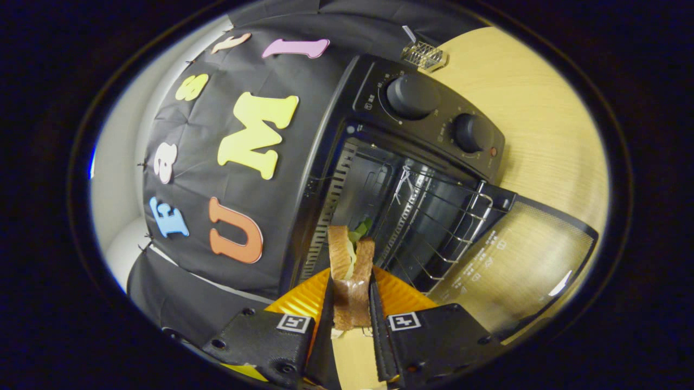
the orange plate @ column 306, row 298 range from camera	9.3 cm
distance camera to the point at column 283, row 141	52.5 cm
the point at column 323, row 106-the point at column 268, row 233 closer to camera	the point at column 323, row 106
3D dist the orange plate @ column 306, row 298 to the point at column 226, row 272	85.1 cm
